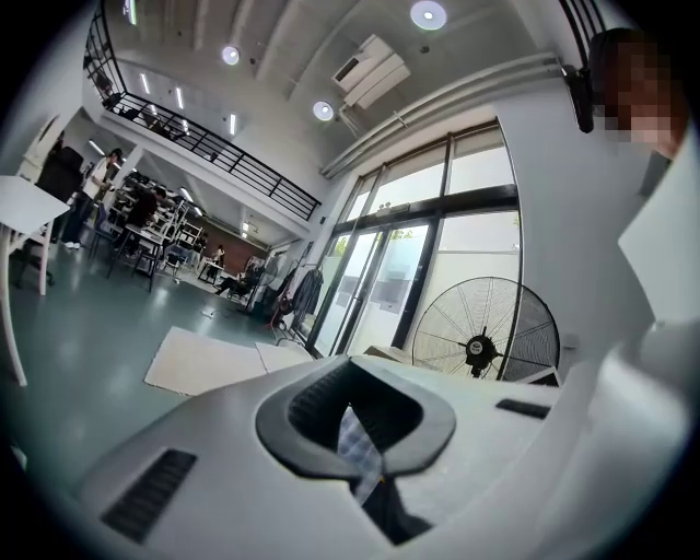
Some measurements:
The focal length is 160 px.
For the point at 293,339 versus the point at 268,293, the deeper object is the point at 268,293.
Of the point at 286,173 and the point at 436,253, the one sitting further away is the point at 286,173.
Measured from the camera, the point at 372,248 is 2.6 m away.
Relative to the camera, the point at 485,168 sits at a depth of 1.6 m.
